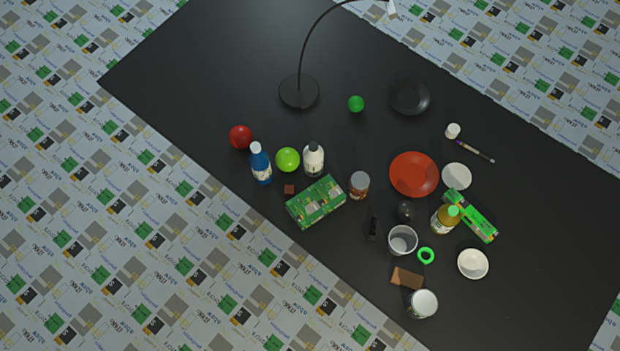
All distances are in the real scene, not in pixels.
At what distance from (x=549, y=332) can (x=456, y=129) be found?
670 mm

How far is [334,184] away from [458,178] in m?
0.42

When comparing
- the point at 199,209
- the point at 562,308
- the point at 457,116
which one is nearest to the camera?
the point at 562,308

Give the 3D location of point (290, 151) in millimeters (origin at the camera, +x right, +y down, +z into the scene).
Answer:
(-62, -76, 1461)

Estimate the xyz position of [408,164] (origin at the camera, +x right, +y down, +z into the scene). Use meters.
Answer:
(0.326, -0.035, 1.514)

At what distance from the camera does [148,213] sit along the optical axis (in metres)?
2.37

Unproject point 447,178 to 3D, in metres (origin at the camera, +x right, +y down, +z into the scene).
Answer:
(0.449, 0.008, 1.496)

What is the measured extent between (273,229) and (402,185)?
1.00 m

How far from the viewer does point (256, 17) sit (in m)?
1.75

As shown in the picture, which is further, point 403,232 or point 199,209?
point 199,209

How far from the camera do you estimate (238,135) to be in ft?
4.87

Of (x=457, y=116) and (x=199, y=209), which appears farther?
(x=199, y=209)

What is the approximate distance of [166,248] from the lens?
229.7cm

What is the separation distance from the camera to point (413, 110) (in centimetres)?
158.2

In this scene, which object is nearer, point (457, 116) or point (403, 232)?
point (403, 232)

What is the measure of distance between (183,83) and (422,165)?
34.94 inches

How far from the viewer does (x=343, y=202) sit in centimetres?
146.5

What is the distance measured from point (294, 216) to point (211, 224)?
3.448 feet

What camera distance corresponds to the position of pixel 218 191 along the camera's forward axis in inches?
94.74

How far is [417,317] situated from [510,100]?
1.75 metres

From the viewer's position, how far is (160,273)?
7.386 ft

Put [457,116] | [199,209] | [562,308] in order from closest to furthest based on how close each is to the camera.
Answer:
1. [562,308]
2. [457,116]
3. [199,209]

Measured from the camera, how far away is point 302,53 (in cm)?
141.1
